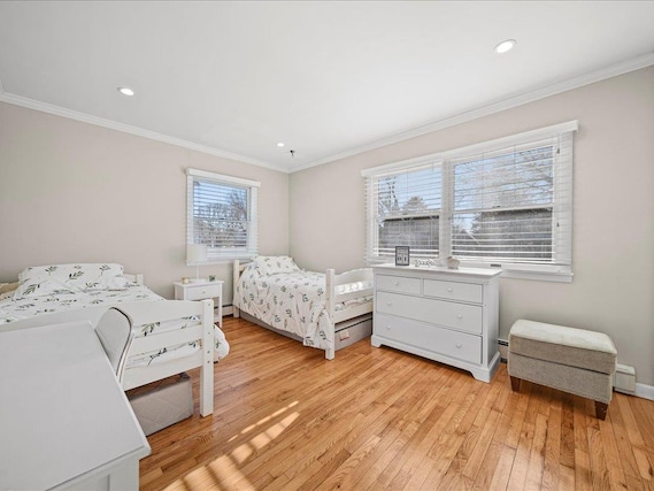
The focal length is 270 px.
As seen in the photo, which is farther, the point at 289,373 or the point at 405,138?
the point at 405,138

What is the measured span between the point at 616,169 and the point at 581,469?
81.6 inches

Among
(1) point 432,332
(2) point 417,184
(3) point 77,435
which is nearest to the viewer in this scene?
(3) point 77,435

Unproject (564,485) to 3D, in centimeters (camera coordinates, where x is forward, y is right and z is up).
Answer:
(129, 112, -113)

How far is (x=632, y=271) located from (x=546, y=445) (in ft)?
4.87

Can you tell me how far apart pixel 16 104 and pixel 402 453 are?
14.1 ft

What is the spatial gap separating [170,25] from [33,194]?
2.29m

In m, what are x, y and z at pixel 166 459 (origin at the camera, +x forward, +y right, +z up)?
(1.42, -0.84, -1.11)

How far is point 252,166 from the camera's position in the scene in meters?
4.41

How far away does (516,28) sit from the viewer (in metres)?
1.74

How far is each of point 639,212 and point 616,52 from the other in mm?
1152

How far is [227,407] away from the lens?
188 cm

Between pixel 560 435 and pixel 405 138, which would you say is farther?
pixel 405 138

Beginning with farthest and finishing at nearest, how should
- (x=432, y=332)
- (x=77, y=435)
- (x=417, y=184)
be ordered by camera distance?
1. (x=417, y=184)
2. (x=432, y=332)
3. (x=77, y=435)

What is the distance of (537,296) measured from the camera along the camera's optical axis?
244cm

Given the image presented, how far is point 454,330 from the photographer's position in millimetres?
2421

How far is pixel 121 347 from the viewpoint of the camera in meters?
0.80

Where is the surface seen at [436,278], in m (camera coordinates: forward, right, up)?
(2.52, 1.00, -0.31)

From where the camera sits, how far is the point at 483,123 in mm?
2745

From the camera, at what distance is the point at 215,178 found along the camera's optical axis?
3.95m

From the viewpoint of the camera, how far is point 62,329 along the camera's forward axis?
87 cm

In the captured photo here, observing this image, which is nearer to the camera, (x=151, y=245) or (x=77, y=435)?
(x=77, y=435)

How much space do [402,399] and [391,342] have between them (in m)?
0.86
